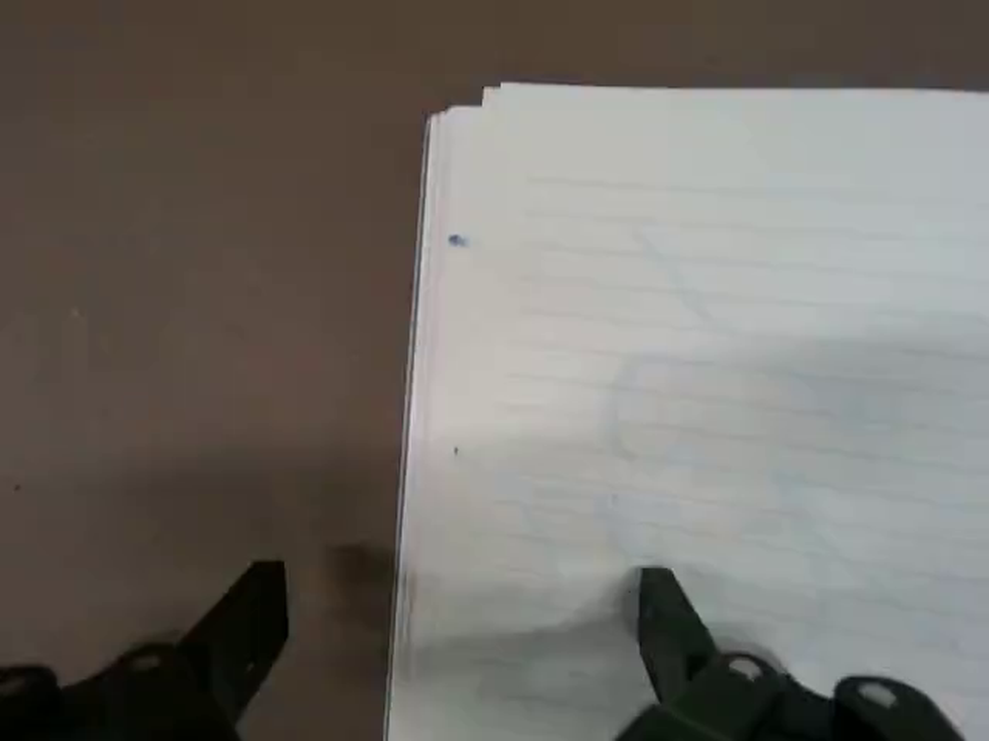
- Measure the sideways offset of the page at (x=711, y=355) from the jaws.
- Maybe 59 mm right.
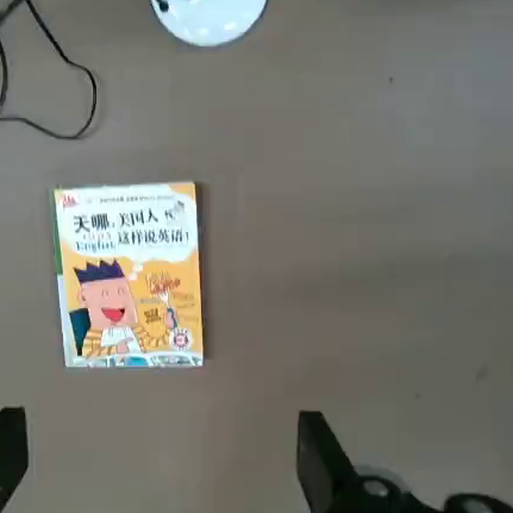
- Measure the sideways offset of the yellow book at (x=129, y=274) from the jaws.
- Maybe 73 mm left.
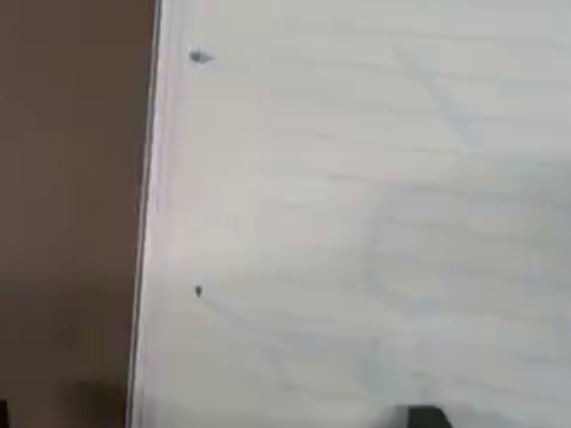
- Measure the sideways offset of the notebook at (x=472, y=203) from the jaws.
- Maybe 57 mm right.
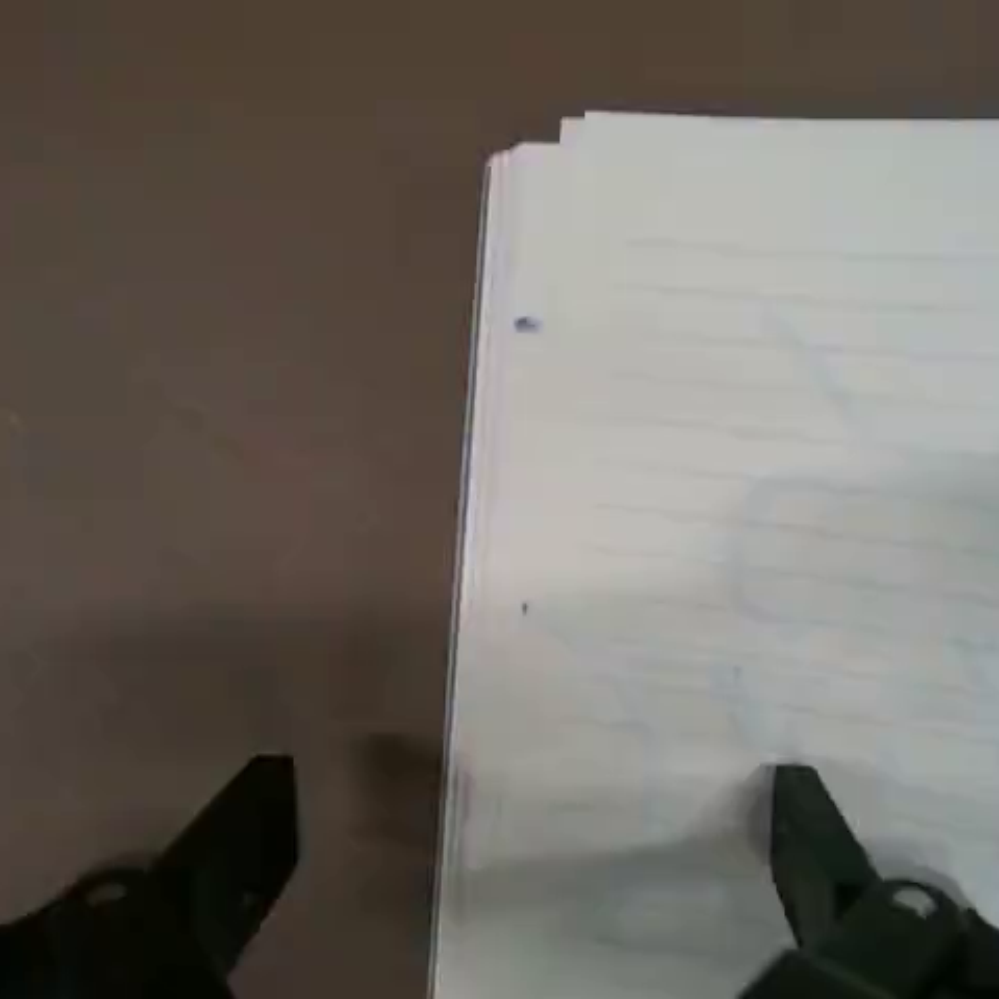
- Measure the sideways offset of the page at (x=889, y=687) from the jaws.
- Maybe 63 mm right.
